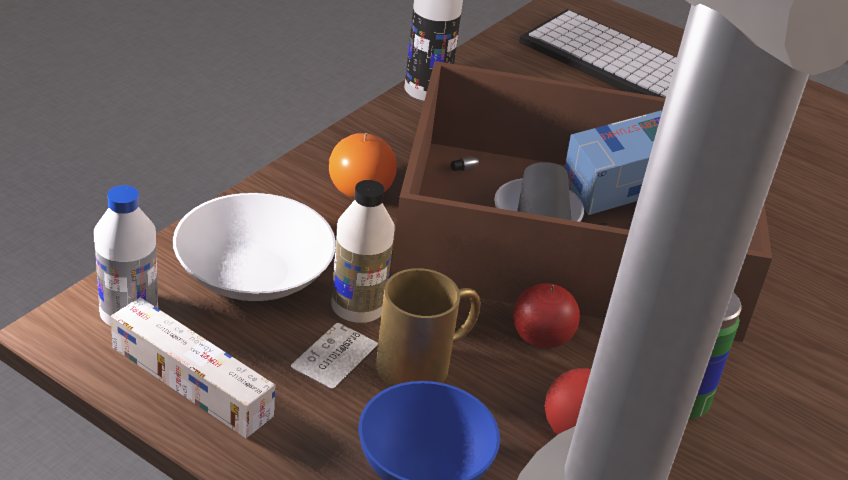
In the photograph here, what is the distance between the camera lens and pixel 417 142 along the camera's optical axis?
1426mm

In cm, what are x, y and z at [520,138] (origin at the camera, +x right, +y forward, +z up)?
(12.5, 161.7, 13.1)

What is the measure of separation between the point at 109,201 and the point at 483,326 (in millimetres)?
421

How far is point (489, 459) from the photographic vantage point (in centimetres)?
116.6

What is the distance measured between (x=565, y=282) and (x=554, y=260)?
1.28 inches

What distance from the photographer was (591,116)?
5.196ft

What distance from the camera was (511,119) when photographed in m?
1.602

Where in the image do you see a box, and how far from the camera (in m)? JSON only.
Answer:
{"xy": [193, 367], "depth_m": 1.211}

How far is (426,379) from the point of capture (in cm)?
127.1

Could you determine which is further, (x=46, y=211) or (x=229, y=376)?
(x=46, y=211)

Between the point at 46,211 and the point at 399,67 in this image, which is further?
the point at 399,67

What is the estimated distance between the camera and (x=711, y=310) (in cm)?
80.4

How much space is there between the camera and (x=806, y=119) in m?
1.797

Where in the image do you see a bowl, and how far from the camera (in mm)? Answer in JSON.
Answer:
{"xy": [254, 245], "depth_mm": 1432}

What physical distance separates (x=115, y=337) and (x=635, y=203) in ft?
2.211

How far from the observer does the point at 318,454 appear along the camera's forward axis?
120.0 cm

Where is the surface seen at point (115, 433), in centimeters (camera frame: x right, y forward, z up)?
(-30.0, 121.9, -18.8)

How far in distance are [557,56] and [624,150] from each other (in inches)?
16.21

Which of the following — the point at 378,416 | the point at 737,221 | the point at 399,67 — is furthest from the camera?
the point at 399,67
